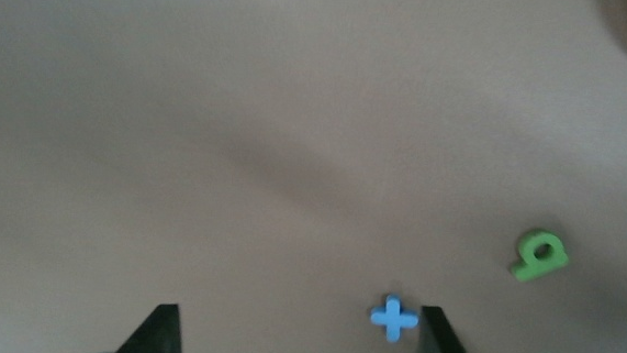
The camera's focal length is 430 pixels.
1. The green p-shape at pixel 540,249 sideways from the fingers: how far (millimeters)? Format: JSON Count right as positive.
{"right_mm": 143}
2. Looking at the wrist camera feed, what's the up/down separation between the green p-shape at pixel 540,249 and the gripper's pointing line (millimeters)? Format: JSON Count up as positive.
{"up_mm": 5}
3. What's the remaining forward stroke to the green p-shape at pixel 540,249 (millimeters)? Format: JSON
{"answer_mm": 98}
